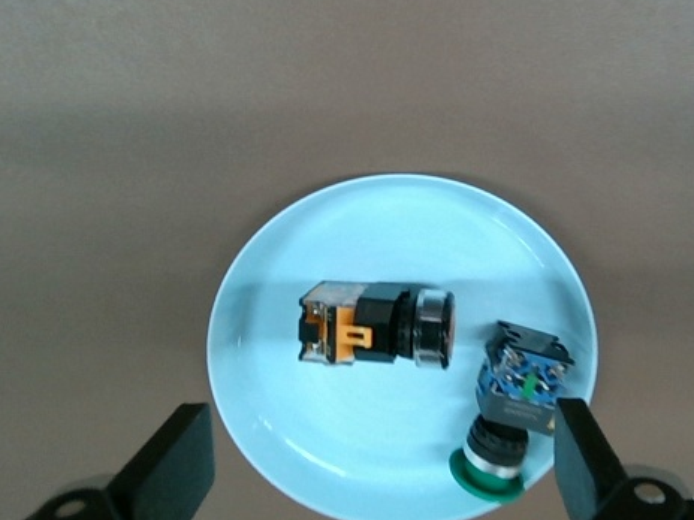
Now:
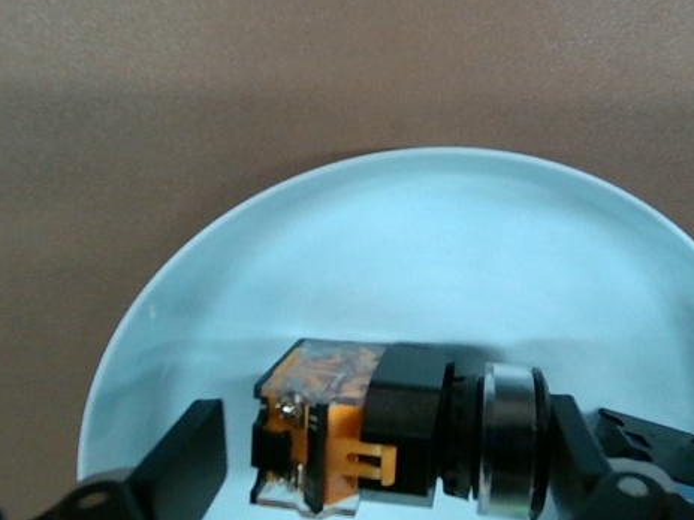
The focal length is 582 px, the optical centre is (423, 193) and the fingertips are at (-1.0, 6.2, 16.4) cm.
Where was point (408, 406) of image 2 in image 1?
[377, 309]
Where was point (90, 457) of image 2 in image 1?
[213, 341]
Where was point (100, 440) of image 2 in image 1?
[218, 331]
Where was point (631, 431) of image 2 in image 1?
[513, 330]
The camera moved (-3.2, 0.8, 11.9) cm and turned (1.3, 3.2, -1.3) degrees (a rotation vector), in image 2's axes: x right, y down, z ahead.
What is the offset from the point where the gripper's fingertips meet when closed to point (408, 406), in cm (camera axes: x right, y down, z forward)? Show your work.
Same point in image 1: (377, 309)
Lens distortion: small
Corrected for the turn = (377, 309) rotated by (-1.3, -3.2, 1.3) degrees = (341, 322)
Shift in y = 322 - 406 = -84 px
Pixels from centre = 322 - 193 = 129 px
Depth = (focal length · move down - pixels from centre · move ahead) / shift = (582 · 0.8 - 129 · 11.9) / (-84) = (465.6 - 1535.1) / (-84) = -1069.5 / (-84) = 12.7 cm
Right of the camera = (x - centre x) · depth / focal length = (408 - 423) · 12.7 / 582 = -0.3 cm
Down from the camera = (y - centre y) · depth / focal length = (406 - 193) · 12.7 / 582 = 4.6 cm
From the fingertips = (right, down, depth) - fingertips = (-0.3, 4.6, 12.7) - (-1.0, 6.2, 16.4) = (0.7, -1.6, -3.7) cm
Would the fingertips close on that exact spot? no
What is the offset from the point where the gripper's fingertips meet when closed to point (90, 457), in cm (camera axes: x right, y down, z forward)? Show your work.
Same point in image 1: (213, 341)
Lens distortion: small
Corrected for the turn = (213, 341) rotated by (-1.3, -3.2, 1.3) degrees = (170, 353)
Shift in y = 353 - 457 = -104 px
Pixels from centre = 353 - 193 = 160 px
Depth = (focal length · move down - pixels from centre · move ahead) / shift = (582 · 0.8 - 160 · 11.9) / (-104) = (465.6 - 1904) / (-104) = -1438.4 / (-104) = 13.8 cm
Right of the camera ≈ -8.0 cm
Down from the camera ≈ 6.4 cm
From the fingertips = (right, down, depth) - fingertips = (-8.0, 6.4, 13.8) - (-1.0, 6.2, 16.4) = (-7.0, 0.2, -2.6) cm
Would the fingertips close on that exact spot? no
